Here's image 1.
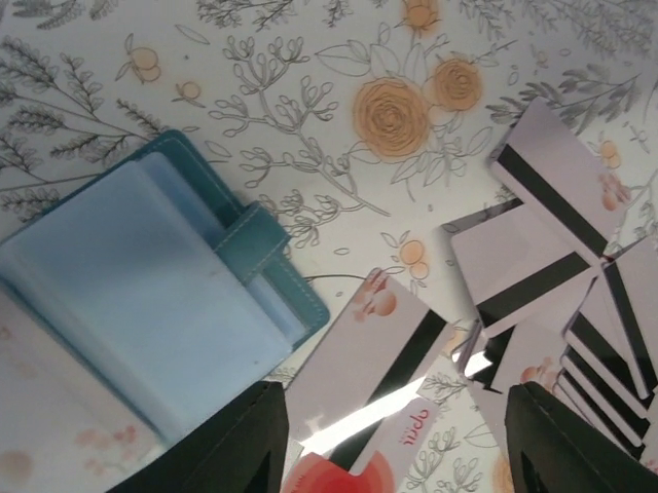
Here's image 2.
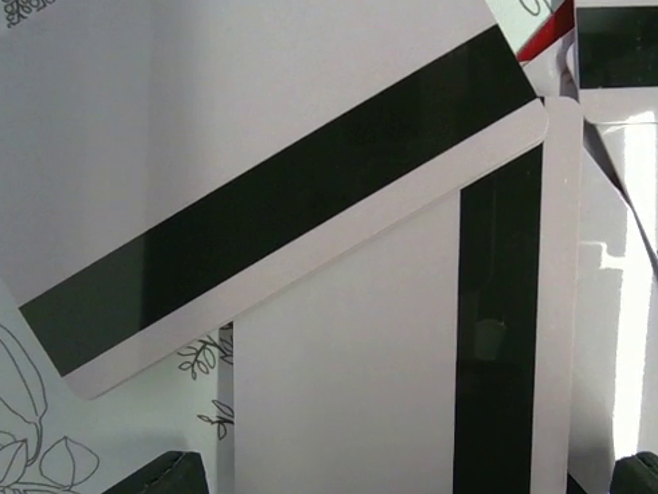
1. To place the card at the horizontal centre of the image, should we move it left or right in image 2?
right
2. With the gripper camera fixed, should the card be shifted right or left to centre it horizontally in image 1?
right
